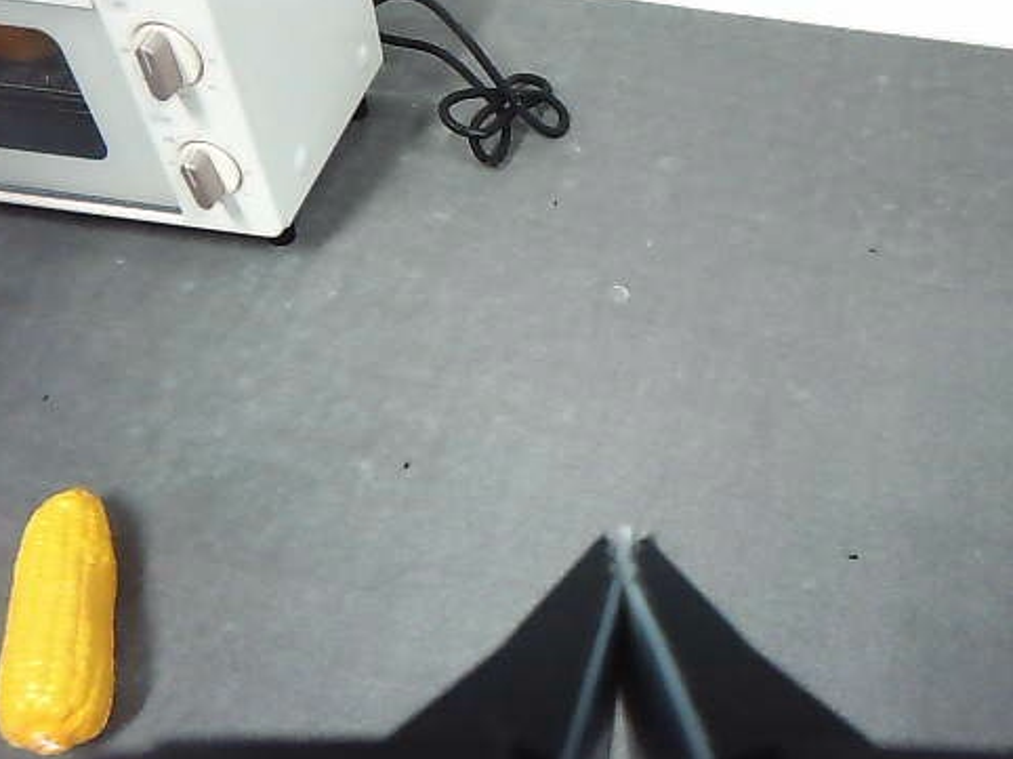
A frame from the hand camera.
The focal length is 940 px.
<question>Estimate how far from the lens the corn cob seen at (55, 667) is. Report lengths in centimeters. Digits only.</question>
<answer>40.6</answer>
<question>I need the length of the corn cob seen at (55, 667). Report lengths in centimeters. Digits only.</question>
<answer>12.2</answer>
